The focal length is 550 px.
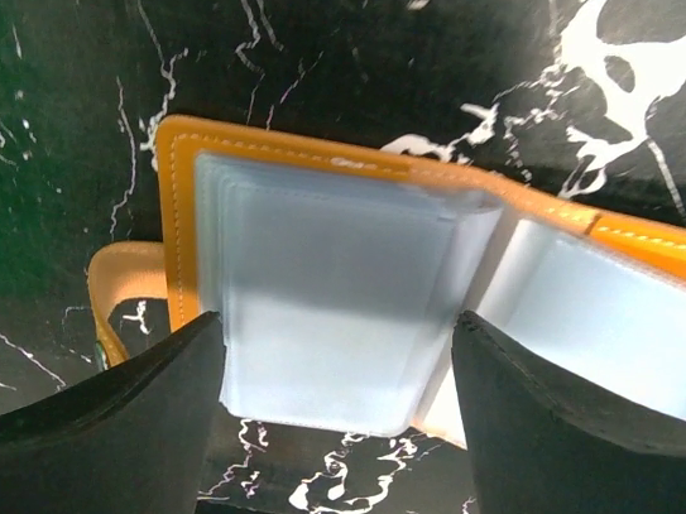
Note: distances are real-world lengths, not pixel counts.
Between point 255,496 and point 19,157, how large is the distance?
0.615 feet

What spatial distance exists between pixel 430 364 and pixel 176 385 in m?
0.079

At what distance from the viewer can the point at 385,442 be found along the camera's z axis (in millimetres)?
212

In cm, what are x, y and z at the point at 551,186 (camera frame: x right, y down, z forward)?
(4.9, -1.7, 12.8)

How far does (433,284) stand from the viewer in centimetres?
13.6

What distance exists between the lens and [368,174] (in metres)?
0.125

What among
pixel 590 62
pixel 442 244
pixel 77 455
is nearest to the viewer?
pixel 77 455

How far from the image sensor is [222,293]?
14.4 cm

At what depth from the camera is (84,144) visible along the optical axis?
0.431ft

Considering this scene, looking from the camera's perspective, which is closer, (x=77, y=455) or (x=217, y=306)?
(x=77, y=455)

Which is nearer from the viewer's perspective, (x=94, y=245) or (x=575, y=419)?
(x=575, y=419)

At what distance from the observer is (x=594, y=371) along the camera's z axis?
0.147 metres

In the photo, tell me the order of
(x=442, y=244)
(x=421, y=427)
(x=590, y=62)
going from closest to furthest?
(x=590, y=62) < (x=442, y=244) < (x=421, y=427)

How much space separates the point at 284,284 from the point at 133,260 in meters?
0.045

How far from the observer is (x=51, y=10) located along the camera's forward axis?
11.0 centimetres

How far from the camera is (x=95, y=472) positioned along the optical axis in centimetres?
6.8

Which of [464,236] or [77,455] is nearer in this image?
[77,455]

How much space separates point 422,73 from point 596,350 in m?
0.086

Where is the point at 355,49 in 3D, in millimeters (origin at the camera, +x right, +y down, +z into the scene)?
(3, -42, 110)

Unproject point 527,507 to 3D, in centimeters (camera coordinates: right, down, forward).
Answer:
(2.8, 3.8, 8.3)

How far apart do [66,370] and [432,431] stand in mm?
132

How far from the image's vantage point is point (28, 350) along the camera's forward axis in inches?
7.57

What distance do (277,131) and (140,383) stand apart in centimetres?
6.2
